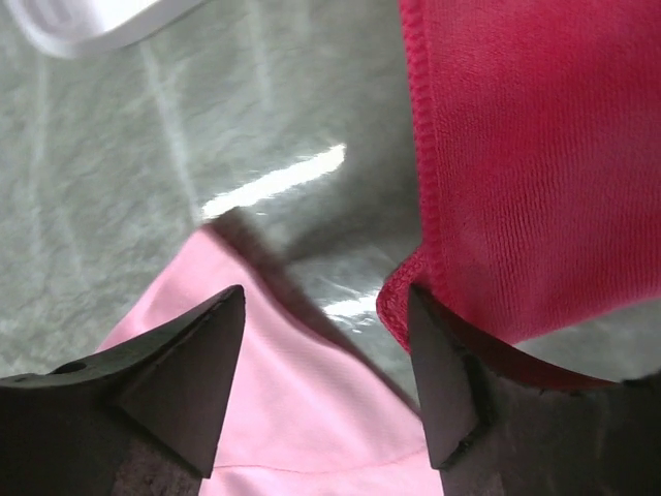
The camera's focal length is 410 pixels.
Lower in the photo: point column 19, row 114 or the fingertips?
The fingertips.
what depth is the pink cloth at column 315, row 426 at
19.0 cm.
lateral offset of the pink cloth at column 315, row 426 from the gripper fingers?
Left: 0.5 cm.
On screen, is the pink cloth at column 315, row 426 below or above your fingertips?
Below.
